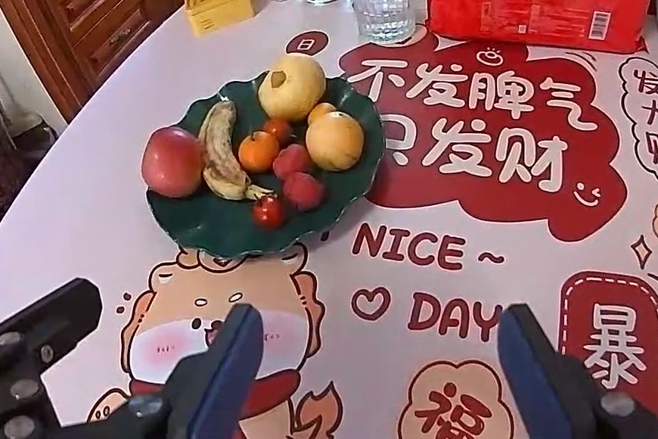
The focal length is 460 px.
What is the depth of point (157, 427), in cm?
6.7
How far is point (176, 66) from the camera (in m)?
0.600
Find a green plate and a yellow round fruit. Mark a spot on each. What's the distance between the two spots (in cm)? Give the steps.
Green plate: at (203, 221), depth ≈ 40.5 cm
Yellow round fruit: at (333, 139), depth ≈ 40.8 cm
Offset in the image plane ≈ 14.2 cm
Depth offset = 40.8 - 40.5 = 0.3 cm
Distance = √(offset in the image plane² + depth offset²) = √(14.2² + 0.3²) = 14.2 cm
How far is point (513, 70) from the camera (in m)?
0.525
